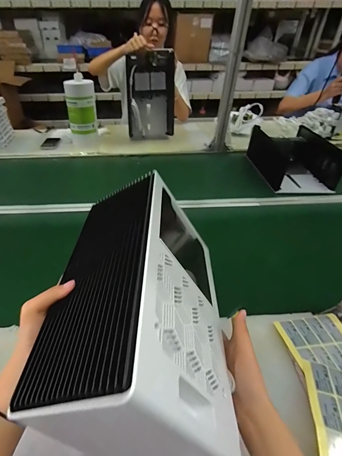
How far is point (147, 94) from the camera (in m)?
1.198
